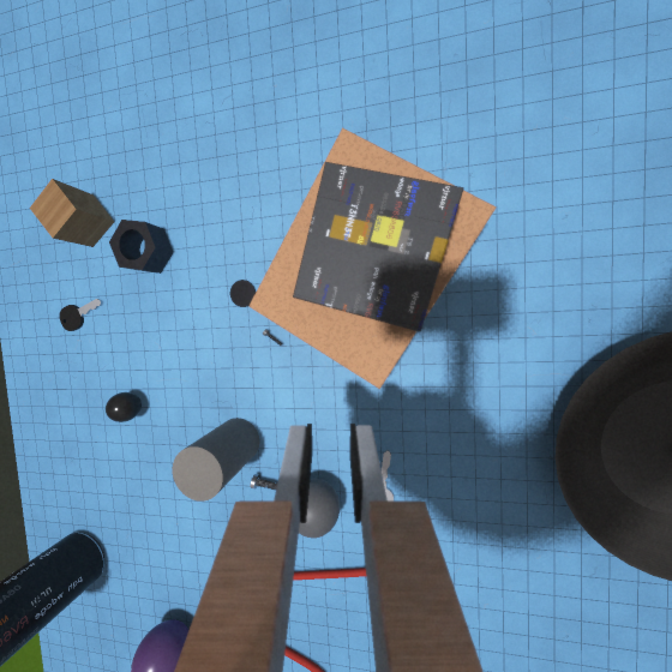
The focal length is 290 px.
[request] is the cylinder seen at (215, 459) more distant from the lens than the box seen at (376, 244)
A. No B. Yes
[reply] B
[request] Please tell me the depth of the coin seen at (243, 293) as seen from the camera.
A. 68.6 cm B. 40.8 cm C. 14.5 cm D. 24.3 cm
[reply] D
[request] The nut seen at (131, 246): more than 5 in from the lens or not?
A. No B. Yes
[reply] B
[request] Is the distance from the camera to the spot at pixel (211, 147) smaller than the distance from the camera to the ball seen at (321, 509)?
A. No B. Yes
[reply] A
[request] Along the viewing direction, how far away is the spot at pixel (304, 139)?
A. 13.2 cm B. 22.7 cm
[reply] B
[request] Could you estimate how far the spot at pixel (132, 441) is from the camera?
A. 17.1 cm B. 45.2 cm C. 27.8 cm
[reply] C
